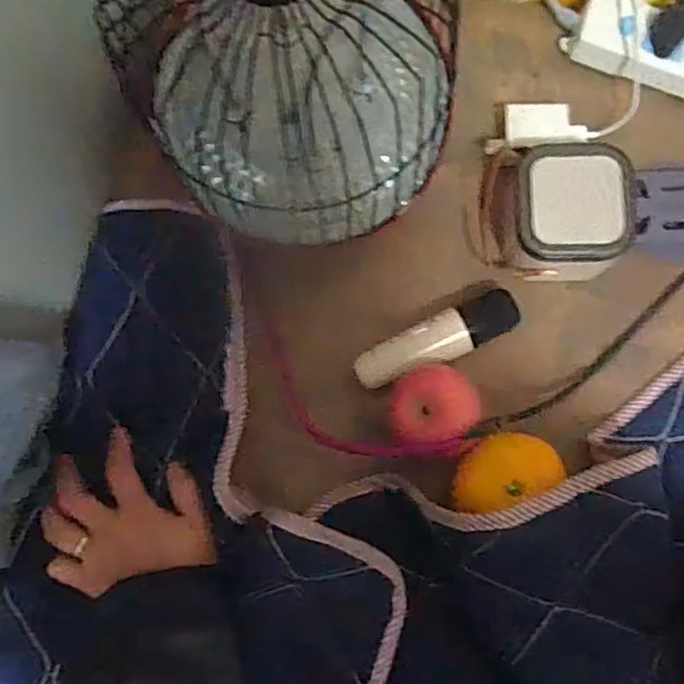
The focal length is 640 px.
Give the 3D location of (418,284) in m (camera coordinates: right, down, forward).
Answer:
(0.066, -0.049, 0.550)

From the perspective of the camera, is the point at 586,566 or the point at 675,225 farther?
the point at 675,225

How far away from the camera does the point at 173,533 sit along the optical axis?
484 mm

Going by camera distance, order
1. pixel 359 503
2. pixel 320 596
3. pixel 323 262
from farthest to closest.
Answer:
pixel 323 262, pixel 359 503, pixel 320 596

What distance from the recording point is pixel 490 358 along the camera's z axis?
0.52m

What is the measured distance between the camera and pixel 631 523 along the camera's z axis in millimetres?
451

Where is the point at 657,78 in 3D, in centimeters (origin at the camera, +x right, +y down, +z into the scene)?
(26.6, -22.2, 52.4)

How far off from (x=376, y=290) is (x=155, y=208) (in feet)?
0.65

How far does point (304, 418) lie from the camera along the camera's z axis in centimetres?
52.2

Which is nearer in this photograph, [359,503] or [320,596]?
[320,596]

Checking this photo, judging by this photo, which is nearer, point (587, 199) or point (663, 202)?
point (587, 199)

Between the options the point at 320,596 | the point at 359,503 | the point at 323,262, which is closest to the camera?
the point at 320,596

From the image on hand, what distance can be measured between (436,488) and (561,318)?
17.7 centimetres

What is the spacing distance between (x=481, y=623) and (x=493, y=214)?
0.32 meters

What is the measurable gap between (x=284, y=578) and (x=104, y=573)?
13.2 cm

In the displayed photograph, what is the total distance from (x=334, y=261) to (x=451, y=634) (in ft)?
1.01

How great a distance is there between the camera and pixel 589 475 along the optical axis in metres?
0.44

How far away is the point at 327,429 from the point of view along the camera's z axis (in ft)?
1.71

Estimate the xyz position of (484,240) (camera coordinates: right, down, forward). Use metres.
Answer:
(0.121, -0.086, 0.538)

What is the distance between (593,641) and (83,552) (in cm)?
37.2

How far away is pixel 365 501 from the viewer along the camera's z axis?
1.627 ft

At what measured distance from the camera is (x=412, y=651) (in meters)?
0.47

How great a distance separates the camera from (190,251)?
0.55 meters
